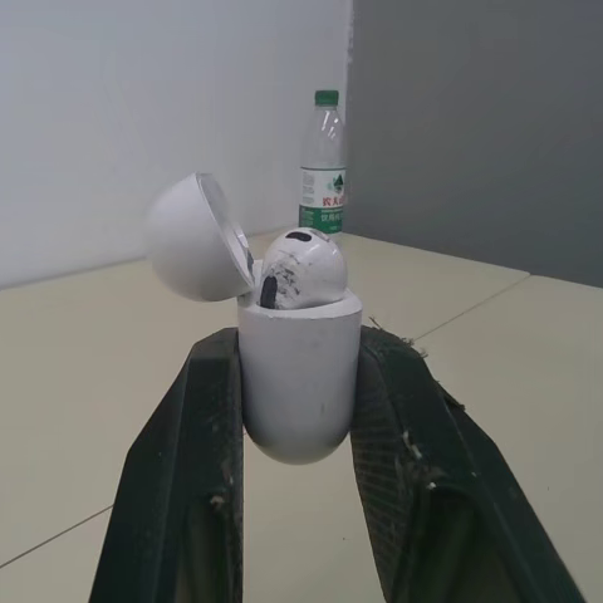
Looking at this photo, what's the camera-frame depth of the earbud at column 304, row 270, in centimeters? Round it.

The earbud at column 304, row 270 sits about 8cm away.

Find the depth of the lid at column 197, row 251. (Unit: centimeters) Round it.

The depth is 8cm.

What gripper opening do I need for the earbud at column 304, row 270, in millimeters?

About 13mm across.

